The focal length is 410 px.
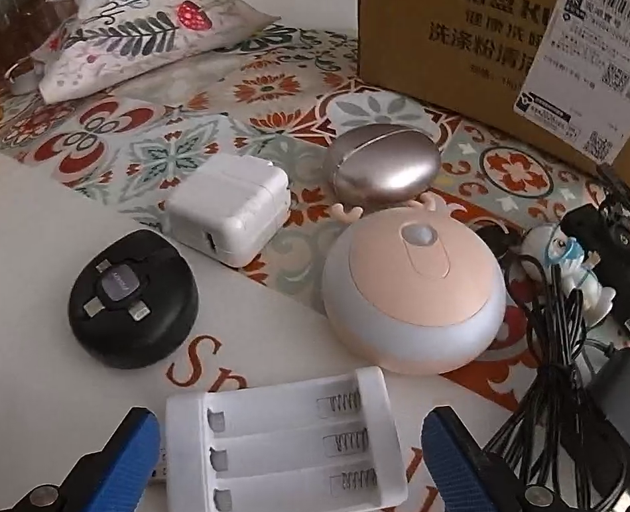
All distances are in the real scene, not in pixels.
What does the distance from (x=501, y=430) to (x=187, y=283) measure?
0.419ft

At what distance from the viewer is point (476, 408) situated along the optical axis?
138 millimetres

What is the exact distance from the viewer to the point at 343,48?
1.152 feet

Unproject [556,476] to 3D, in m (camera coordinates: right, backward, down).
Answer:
(0.090, -0.114, 0.077)

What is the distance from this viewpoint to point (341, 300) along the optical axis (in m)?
0.143

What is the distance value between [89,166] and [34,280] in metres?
0.095

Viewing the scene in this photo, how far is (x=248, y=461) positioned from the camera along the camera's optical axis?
118 millimetres

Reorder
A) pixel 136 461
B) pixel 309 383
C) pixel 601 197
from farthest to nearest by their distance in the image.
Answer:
pixel 601 197 → pixel 309 383 → pixel 136 461

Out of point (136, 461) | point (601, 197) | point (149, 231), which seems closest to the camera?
point (136, 461)

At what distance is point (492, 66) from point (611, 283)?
0.487ft

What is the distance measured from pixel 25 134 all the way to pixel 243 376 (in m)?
0.309

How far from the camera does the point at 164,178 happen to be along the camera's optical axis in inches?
8.88

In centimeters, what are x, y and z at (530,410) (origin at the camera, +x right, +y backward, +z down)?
(7.7, -12.2, 5.2)

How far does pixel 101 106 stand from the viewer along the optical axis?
29.8 centimetres

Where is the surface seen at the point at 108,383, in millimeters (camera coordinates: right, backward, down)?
(-83, -144, 50)

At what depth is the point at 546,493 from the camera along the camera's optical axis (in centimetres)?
6.4

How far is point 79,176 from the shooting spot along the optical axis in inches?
9.21

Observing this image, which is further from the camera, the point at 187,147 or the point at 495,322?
the point at 187,147

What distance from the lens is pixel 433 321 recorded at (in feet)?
0.422

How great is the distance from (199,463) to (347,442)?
0.048 m

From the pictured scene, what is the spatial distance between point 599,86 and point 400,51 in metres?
0.133

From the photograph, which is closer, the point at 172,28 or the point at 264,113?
the point at 264,113

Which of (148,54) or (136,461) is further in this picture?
(148,54)
